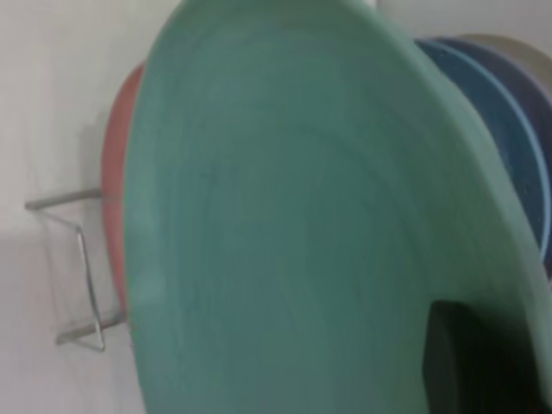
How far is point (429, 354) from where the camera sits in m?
0.119

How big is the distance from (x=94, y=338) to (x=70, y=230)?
0.072 metres

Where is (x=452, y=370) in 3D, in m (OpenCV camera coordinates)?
(0.033, 0.029, 0.096)

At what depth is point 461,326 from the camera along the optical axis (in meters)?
0.111

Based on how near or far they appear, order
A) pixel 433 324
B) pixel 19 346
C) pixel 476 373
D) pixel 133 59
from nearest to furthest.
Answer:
pixel 476 373 → pixel 433 324 → pixel 19 346 → pixel 133 59

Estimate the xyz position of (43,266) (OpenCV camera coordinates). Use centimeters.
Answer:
(-14.1, 3.5, 32.8)

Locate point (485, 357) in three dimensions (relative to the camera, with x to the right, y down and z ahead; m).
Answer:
(0.040, 0.028, 0.100)

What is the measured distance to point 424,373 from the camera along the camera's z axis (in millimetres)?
123

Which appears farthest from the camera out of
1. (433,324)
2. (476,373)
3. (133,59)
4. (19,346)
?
(133,59)

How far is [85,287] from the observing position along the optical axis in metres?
0.341

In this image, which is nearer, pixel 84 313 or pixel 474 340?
pixel 474 340

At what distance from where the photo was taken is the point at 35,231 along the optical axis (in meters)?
0.326

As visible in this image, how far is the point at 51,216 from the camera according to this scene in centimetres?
33.1

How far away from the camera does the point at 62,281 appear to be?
1.095 ft

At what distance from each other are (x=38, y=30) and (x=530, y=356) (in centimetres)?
33.2

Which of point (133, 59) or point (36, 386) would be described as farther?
point (133, 59)

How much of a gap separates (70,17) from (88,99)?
0.053 metres

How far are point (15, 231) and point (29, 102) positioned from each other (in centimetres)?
8.0

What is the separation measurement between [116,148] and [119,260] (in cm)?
7.4

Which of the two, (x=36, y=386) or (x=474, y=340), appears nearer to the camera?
(x=474, y=340)

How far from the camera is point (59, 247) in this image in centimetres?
33.4

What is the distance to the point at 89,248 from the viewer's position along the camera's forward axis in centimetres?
34.3
